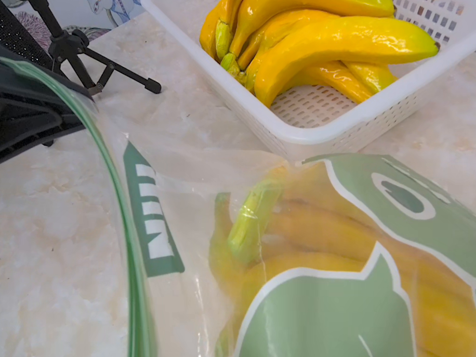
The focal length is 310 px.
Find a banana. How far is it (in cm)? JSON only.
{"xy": [351, 39], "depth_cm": 28.3}
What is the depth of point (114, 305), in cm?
29.9
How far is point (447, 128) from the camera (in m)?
0.36
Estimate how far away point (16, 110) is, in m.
0.14
